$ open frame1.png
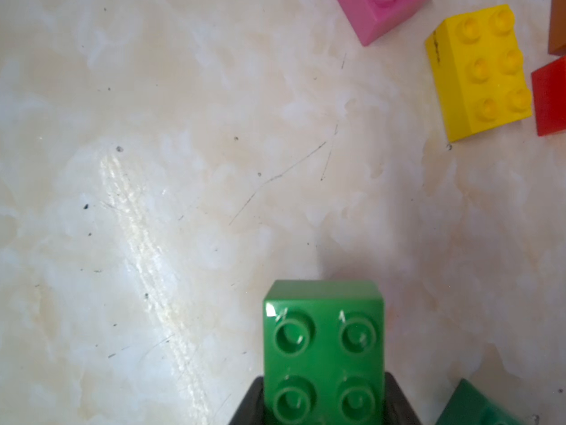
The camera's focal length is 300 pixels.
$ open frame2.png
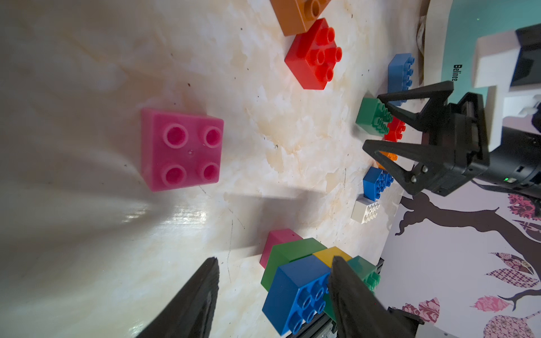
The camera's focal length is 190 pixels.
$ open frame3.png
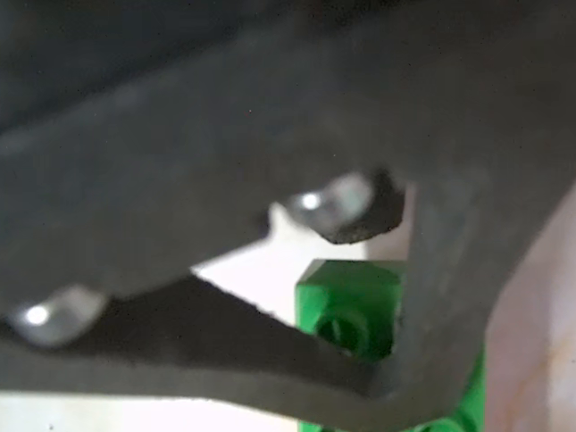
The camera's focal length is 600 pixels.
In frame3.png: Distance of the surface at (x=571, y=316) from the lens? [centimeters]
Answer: 12.4 centimetres.
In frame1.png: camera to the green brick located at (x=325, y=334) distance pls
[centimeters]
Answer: 7.4 centimetres.
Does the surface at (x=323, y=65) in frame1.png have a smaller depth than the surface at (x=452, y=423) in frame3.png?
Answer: Nope.
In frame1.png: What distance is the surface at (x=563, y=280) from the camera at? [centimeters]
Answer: 14.3 centimetres.
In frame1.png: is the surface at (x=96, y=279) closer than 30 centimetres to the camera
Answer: Yep.
